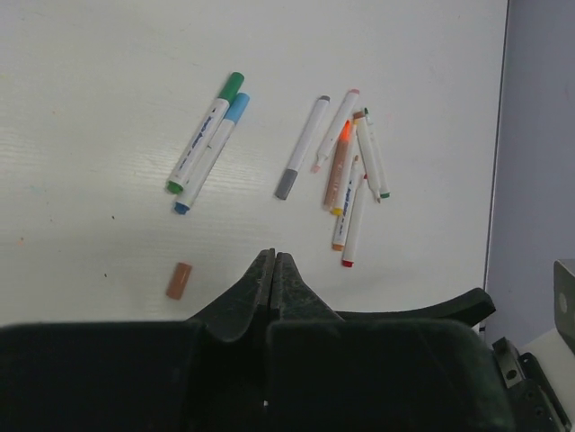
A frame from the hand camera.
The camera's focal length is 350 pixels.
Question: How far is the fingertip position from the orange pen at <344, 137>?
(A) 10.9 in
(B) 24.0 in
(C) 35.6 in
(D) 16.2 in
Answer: (A)

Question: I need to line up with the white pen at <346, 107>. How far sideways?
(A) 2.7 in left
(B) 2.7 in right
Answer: (B)

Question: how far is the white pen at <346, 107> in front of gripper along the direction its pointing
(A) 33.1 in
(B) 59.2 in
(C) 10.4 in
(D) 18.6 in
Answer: (C)

